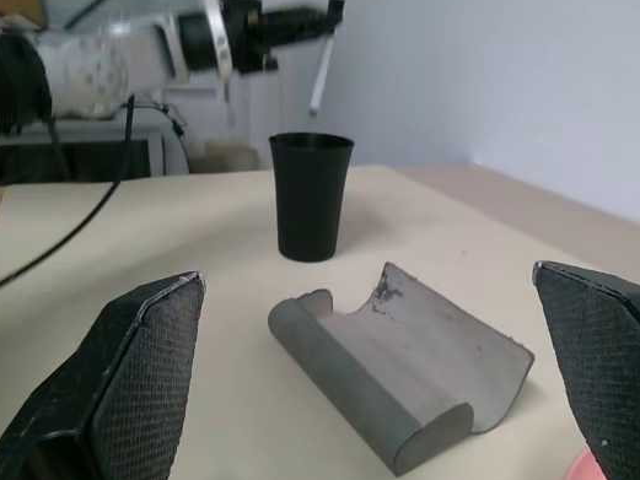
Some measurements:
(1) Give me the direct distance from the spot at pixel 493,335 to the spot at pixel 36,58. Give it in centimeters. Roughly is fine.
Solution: A straight line from the spot at pixel 493,335 to the spot at pixel 36,58 would be 36cm long.
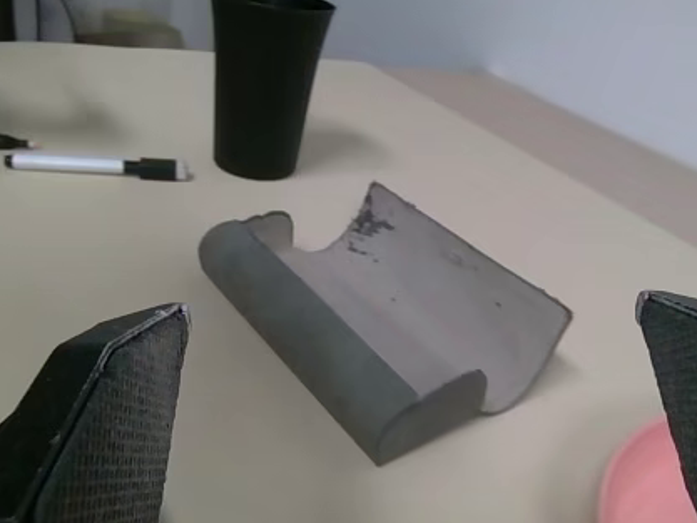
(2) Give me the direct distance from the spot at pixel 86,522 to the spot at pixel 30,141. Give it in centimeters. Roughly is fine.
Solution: A straight line from the spot at pixel 86,522 to the spot at pixel 30,141 would be 44cm long.
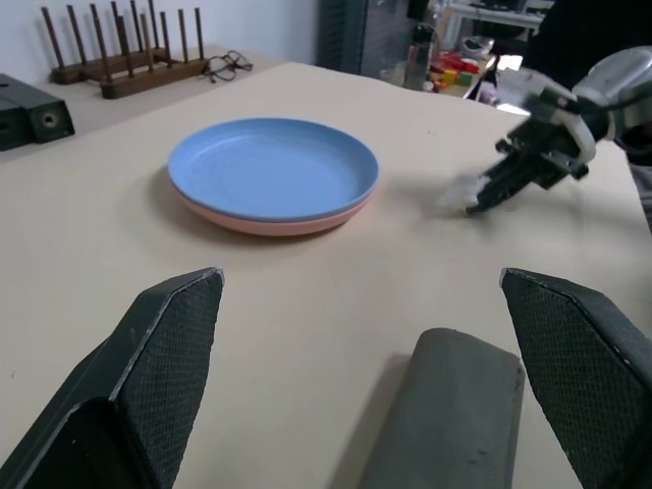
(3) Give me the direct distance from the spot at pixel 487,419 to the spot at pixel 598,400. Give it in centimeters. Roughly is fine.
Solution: A straight line from the spot at pixel 487,419 to the spot at pixel 598,400 would be 13cm long.
